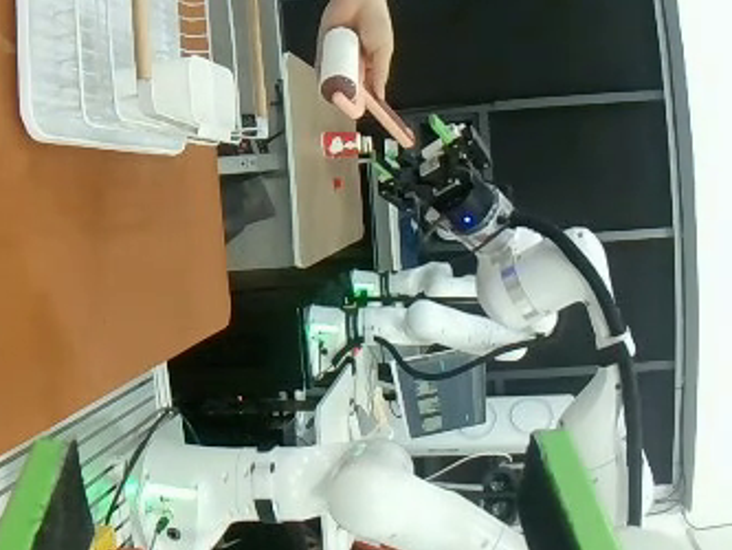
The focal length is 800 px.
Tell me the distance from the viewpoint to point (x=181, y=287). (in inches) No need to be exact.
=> 43 inches
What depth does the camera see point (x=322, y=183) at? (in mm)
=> 2404 millimeters
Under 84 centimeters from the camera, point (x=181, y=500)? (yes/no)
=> no
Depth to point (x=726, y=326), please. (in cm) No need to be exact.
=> 398 centimeters
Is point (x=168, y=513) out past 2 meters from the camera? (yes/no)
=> no
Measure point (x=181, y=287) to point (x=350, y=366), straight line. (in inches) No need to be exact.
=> 55 inches
